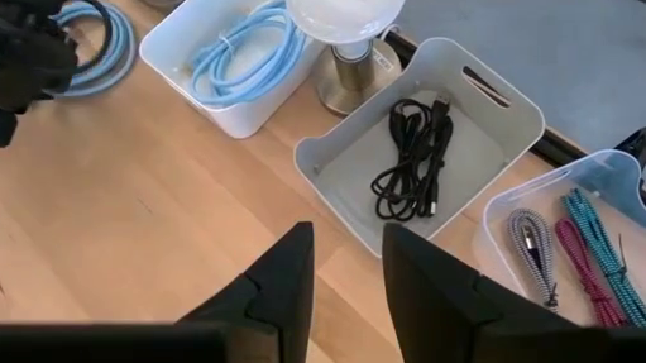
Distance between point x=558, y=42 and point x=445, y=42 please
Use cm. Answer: ~132 centimetres.
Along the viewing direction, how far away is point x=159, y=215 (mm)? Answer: ~442 millimetres.
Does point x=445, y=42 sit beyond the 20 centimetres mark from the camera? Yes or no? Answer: Yes.
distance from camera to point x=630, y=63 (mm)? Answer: ~1392 millimetres.
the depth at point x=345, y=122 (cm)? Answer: ~40 centimetres.
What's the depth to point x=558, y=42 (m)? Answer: ~1.44 metres.
